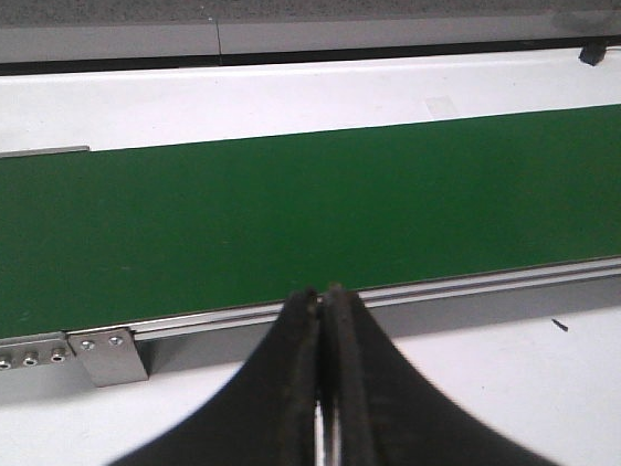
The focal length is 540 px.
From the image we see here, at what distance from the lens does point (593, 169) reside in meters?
0.404

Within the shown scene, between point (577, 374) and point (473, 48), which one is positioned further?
point (473, 48)

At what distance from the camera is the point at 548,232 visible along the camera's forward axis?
366mm

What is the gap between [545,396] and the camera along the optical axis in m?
0.370

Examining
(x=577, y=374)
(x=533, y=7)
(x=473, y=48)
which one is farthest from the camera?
(x=473, y=48)

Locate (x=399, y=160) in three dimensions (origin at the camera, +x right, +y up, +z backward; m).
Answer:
(0.067, 0.055, -0.407)

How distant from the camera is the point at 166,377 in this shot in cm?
37.0

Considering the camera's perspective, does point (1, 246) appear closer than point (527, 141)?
Yes

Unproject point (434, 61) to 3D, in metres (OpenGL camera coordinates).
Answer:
(0.141, 0.195, -0.605)

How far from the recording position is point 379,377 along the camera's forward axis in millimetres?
83

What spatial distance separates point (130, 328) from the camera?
0.321 m

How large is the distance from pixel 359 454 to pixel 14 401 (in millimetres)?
357

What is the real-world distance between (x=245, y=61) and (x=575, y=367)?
0.435 metres

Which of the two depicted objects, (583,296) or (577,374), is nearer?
(577,374)

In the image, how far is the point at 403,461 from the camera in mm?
63

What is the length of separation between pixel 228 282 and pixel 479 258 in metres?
0.161

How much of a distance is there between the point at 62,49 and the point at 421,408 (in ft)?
1.940

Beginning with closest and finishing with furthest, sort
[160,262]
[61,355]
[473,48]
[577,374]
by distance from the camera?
[61,355] → [160,262] → [577,374] → [473,48]

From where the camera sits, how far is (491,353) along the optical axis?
1.274 ft

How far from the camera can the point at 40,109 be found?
0.530 meters

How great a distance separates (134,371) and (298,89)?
13.16 inches

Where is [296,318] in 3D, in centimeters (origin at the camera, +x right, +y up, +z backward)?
(-0.3, -1.6, -10.5)

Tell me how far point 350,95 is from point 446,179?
0.676 ft
